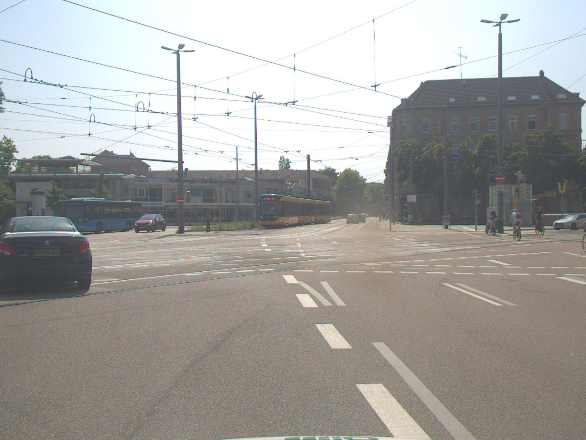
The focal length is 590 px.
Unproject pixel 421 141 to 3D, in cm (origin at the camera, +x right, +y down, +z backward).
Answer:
(1720, -1006, -7914)

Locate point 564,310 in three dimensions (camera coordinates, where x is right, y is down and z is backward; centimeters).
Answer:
(451, 143, -978)

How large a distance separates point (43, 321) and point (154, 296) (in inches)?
105

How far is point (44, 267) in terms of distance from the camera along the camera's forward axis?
35.0 feet

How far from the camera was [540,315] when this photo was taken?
30.4ft

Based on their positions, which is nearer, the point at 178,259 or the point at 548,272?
the point at 548,272

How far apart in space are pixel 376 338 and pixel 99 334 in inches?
140

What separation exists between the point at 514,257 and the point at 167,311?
14193mm

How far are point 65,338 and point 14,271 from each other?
3773mm

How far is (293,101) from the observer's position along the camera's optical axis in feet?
75.0

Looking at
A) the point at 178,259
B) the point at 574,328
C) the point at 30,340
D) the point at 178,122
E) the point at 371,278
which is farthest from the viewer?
the point at 178,122

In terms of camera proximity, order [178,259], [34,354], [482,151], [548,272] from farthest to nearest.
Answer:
[482,151]
[178,259]
[548,272]
[34,354]

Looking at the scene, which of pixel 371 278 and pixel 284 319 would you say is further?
pixel 371 278

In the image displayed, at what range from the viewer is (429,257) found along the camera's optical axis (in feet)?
64.0

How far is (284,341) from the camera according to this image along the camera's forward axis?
737 cm

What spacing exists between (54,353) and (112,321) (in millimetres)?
1943

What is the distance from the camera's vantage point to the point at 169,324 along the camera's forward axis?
829 centimetres

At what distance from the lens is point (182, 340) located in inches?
289

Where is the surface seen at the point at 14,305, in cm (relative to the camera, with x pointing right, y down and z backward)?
(-443, 130, -947)

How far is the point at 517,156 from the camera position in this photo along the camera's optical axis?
72.7 metres

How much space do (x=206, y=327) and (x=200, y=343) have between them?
2.96ft

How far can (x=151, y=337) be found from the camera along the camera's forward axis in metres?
7.34

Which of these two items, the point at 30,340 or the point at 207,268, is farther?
the point at 207,268
